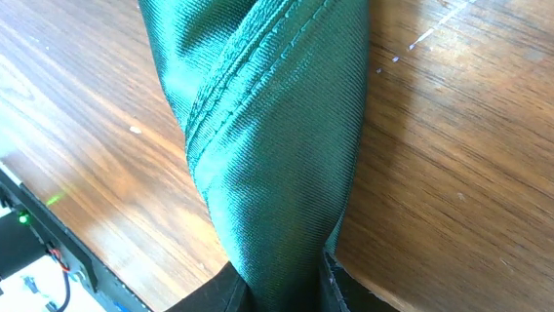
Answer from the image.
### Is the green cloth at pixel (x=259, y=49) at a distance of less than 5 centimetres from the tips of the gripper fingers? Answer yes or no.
No.

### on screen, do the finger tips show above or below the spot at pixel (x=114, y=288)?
Above.

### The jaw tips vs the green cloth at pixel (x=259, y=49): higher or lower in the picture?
Lower.

